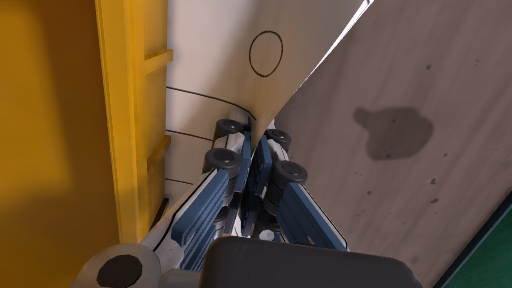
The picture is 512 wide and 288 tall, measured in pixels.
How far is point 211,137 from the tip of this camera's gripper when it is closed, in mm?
31

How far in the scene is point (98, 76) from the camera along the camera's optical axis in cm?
14.1

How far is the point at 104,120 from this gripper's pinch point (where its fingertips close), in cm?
9.5

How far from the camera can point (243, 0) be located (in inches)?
4.99

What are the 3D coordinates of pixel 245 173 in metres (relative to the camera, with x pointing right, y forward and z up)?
(-0.005, 0.103, -0.013)

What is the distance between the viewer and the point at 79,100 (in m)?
0.147

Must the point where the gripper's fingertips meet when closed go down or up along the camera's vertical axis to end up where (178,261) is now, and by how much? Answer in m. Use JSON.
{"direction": "down", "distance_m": 0.024}

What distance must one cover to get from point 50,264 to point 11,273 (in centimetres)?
4.0

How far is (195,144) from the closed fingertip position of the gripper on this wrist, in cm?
4.1

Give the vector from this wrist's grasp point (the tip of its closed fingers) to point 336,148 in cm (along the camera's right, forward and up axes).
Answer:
(6.7, 2.6, 0.4)

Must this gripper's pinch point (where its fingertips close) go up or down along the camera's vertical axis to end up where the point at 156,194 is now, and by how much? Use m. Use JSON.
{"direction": "down", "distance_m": 0.028}

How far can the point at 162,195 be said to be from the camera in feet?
0.591

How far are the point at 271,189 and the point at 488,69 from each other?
0.554 ft

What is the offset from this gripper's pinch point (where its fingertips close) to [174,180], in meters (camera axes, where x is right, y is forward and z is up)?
(-0.056, 0.032, -0.021)

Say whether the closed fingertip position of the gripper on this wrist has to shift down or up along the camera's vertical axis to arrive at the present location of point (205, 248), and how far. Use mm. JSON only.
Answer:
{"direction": "down", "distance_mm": 34}

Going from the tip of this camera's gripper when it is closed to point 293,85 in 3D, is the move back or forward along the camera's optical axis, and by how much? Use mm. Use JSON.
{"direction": "back", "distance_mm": 48}

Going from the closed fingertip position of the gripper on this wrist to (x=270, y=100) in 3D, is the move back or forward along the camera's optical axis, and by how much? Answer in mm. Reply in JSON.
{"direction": "back", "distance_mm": 29}

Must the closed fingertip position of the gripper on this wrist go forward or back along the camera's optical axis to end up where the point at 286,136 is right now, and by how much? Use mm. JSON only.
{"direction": "back", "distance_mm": 22}

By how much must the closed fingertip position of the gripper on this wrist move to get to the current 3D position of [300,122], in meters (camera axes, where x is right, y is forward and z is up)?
(0.038, 0.015, 0.022)
